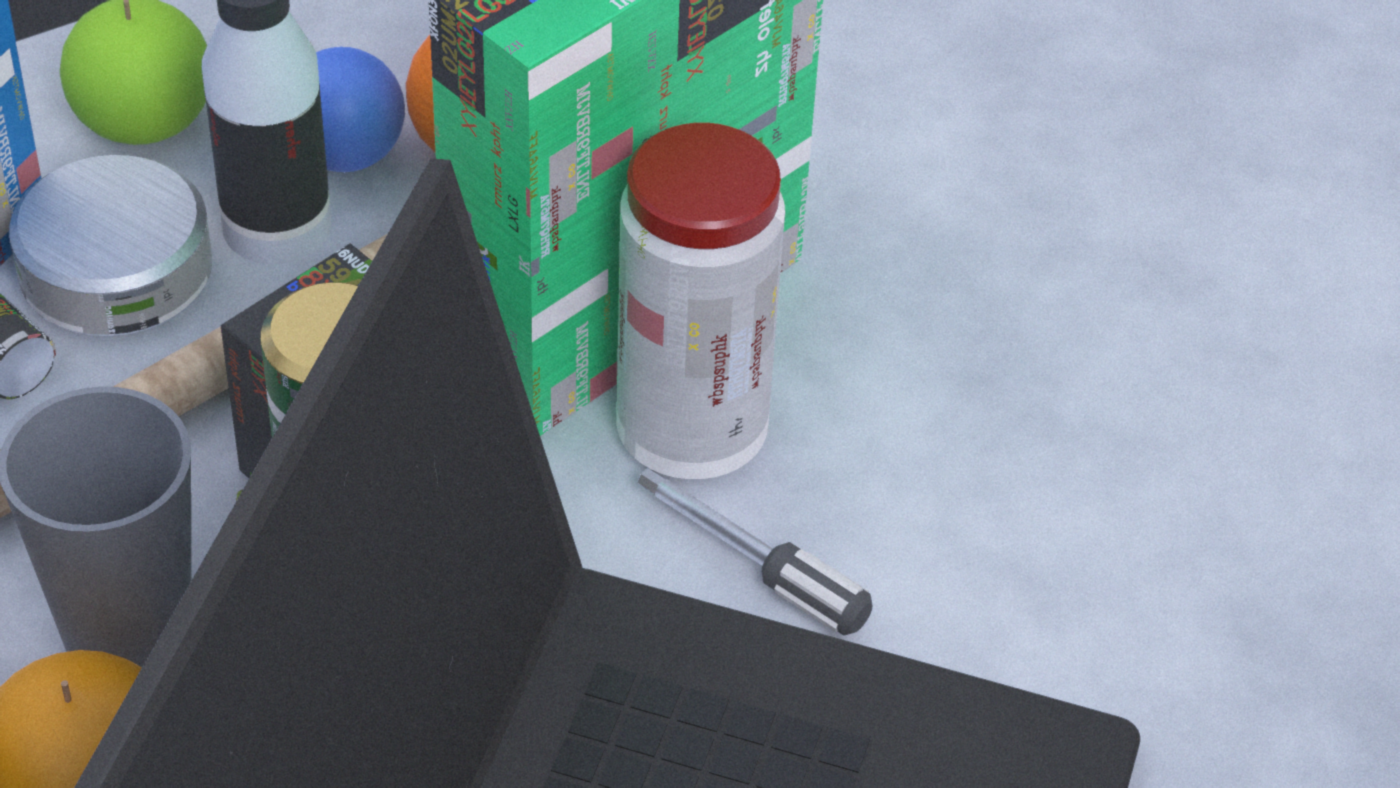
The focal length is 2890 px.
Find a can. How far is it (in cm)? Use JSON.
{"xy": [111, 245], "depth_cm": 124.7}
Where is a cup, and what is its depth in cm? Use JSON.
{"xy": [101, 482], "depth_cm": 112.1}
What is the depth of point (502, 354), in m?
1.078
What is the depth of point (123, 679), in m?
1.054
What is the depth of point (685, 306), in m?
1.131
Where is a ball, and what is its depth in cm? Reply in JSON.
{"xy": [358, 108], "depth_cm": 129.2}
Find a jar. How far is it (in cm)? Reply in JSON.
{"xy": [698, 299], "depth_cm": 112.7}
